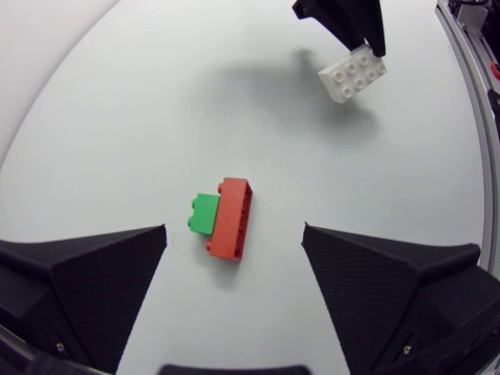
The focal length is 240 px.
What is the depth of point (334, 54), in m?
0.257
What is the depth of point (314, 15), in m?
0.194
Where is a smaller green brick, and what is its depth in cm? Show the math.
Position in the image: (205, 203)
Opposite edges: (199, 232), (206, 193)
Apparent size = √((206 − 199)² + (232 − 193)²) = 40 px
Physical size ≈ 3.1 cm
Depth = focal length × physical size ÷ apparent size = 240 × 3.1 ÷ 40 = 18.6 cm
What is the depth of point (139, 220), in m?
0.229
